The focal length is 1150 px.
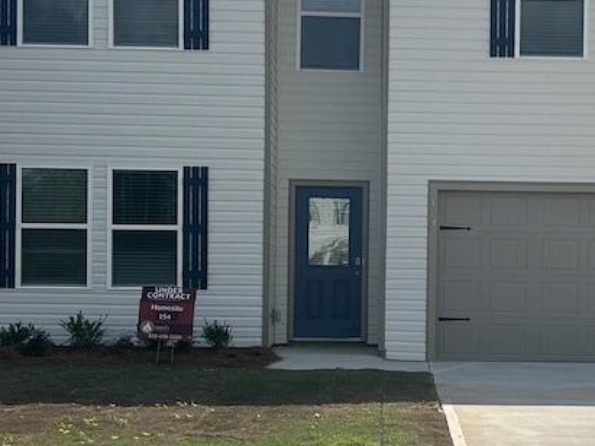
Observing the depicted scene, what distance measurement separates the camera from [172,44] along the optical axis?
15134 mm

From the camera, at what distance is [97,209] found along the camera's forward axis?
597 inches

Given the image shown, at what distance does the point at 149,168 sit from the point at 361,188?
2914mm

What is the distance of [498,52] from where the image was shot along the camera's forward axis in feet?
48.1

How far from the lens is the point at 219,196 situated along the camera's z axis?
15010mm

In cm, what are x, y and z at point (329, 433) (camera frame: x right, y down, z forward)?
(26, 172, 934)

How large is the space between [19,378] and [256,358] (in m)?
2.85

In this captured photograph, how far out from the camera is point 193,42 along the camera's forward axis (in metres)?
15.1

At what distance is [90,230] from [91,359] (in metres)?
1.81

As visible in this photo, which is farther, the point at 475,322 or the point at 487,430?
the point at 475,322

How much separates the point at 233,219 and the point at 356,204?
1918mm

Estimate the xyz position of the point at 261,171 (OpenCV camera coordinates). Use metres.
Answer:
(-0.45, -0.66, 14.96)

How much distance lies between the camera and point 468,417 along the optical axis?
34.1ft

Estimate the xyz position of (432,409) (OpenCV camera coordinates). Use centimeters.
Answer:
(128, 177, 1078)

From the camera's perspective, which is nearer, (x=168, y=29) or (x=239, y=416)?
(x=239, y=416)

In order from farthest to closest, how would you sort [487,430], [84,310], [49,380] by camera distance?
[84,310], [49,380], [487,430]

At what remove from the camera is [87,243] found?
49.9ft

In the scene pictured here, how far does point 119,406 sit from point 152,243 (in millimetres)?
4388

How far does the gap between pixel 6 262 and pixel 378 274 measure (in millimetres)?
4858

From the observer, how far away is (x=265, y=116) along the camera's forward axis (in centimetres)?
1499

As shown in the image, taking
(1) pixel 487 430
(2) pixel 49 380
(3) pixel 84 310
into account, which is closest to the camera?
(1) pixel 487 430

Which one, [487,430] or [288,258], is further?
[288,258]

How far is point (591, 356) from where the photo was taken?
14.6 m
